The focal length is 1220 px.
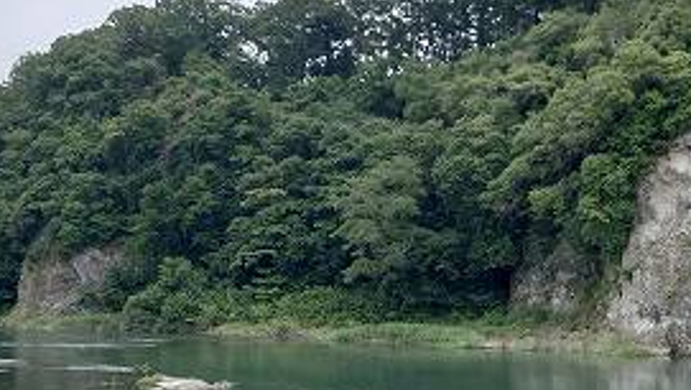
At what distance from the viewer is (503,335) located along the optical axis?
7827cm

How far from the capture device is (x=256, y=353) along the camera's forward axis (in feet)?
243

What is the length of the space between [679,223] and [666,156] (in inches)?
179

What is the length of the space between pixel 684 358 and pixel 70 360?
33311mm

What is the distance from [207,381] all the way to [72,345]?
28193mm

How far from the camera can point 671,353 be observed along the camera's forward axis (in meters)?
67.9

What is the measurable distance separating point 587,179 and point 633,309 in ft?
27.9

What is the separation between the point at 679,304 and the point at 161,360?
28.9 metres

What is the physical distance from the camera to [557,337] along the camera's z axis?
75.8 metres

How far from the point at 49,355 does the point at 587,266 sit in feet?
109

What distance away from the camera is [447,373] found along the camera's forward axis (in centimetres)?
5932

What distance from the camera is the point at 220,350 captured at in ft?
249

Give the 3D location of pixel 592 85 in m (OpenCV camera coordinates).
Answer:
(15.35, -6.81, 74.55)

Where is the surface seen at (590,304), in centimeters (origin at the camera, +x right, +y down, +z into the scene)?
(1543, 693, 7598)

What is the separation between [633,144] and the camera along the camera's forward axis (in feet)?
241

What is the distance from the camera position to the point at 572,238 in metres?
78.7

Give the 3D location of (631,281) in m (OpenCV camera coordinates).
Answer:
(17.06, 5.20, 71.75)

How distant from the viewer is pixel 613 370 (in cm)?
5978
